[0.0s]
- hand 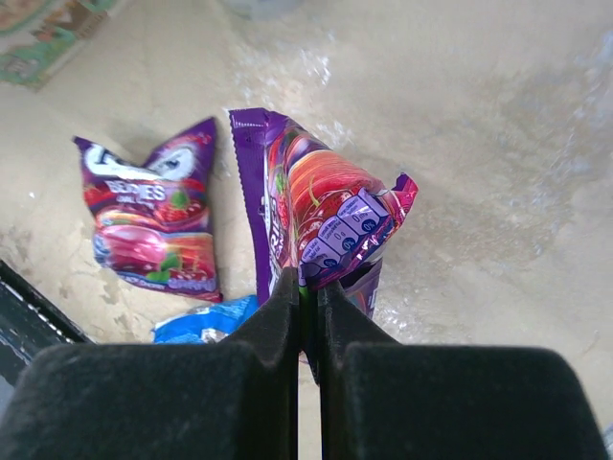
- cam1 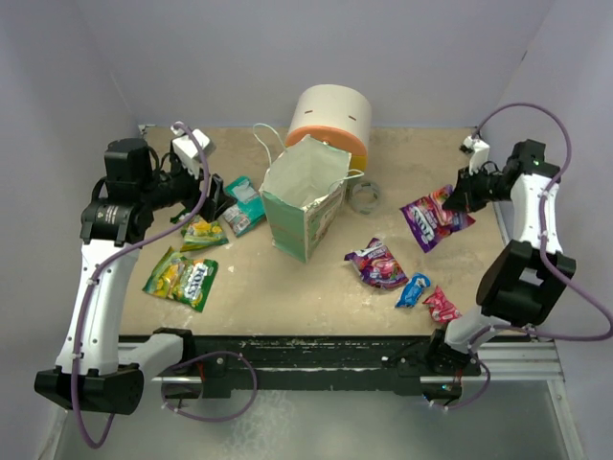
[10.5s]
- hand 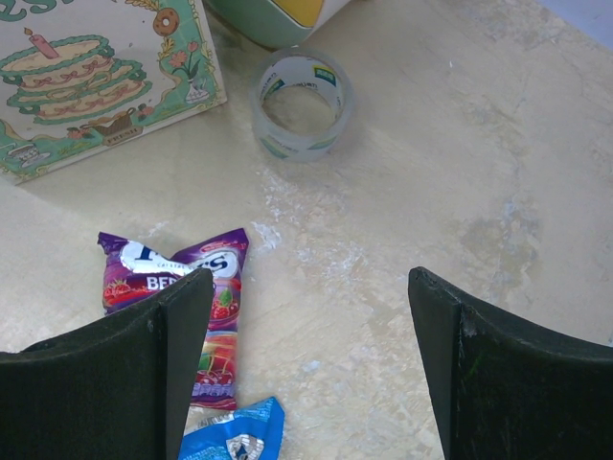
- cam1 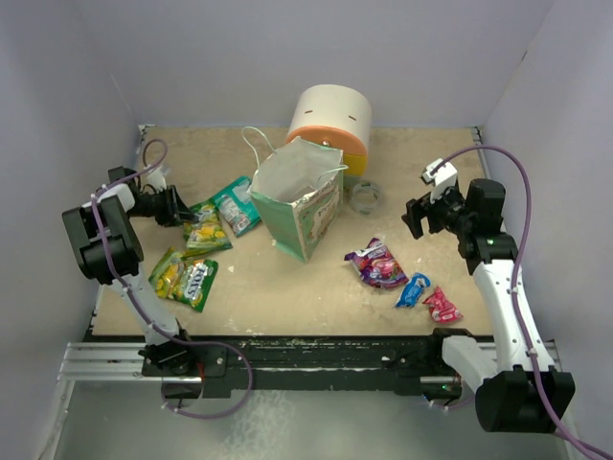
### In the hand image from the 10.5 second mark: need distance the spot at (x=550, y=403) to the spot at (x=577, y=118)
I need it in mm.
The distance separating the spot at (x=550, y=403) and the spot at (x=577, y=118) is roughly 476 millimeters.

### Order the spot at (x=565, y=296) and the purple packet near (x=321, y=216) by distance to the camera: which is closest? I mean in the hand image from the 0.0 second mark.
Looking at the spot at (x=565, y=296) and the purple packet near (x=321, y=216), the camera sits closer to the purple packet near (x=321, y=216).

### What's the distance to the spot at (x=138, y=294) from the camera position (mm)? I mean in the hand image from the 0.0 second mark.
The depth of the spot at (x=138, y=294) is 369 millimeters.

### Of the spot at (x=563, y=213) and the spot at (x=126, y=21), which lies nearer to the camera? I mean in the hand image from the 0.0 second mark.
Out of the spot at (x=563, y=213) and the spot at (x=126, y=21), closest to the camera is the spot at (x=563, y=213).

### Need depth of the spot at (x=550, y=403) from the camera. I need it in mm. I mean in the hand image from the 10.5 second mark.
Looking through the camera, the spot at (x=550, y=403) is about 61 millimeters away.

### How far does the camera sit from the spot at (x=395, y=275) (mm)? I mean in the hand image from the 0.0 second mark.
Relative to the camera, the spot at (x=395, y=275) sits at a depth of 285 millimeters.

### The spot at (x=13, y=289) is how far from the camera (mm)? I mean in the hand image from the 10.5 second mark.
By my estimate, the spot at (x=13, y=289) is 319 millimeters from the camera.

